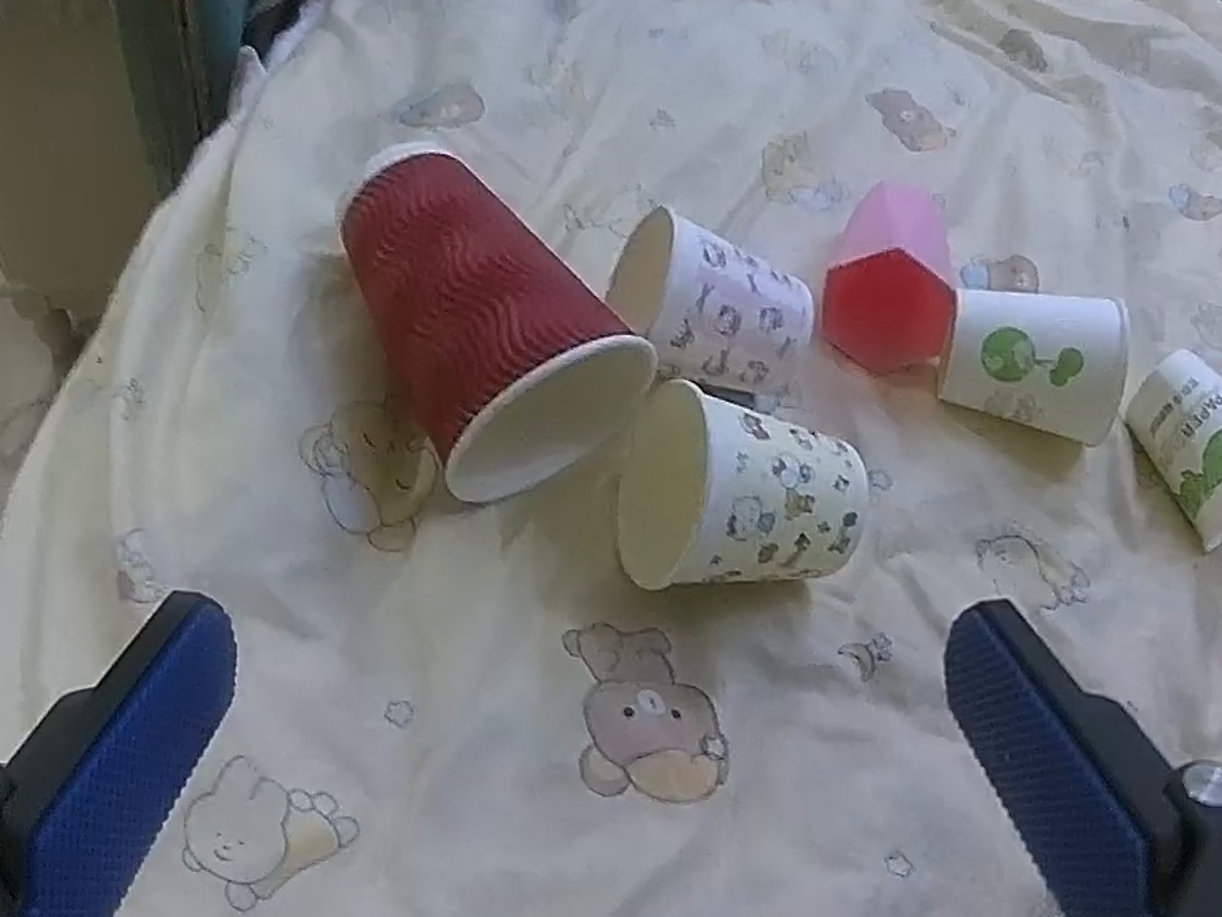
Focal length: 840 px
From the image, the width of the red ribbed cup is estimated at 2.9 in.
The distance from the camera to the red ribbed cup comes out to 10.4 in.
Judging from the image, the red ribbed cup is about 5.3 in long.
